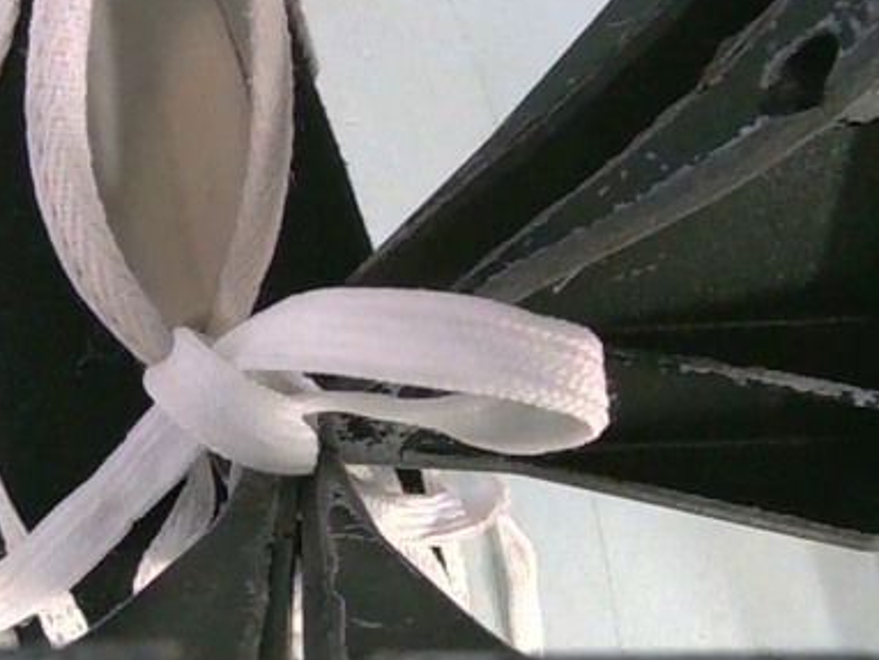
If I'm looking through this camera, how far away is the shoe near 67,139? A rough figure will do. From the viewpoint of this photo, the shoe near 67,139 is 0.12 metres away.
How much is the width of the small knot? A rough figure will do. To grasp the small knot, the gripper must open about 0.01 metres.
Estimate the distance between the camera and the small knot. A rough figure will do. By my estimate, the small knot is 0.12 metres from the camera.
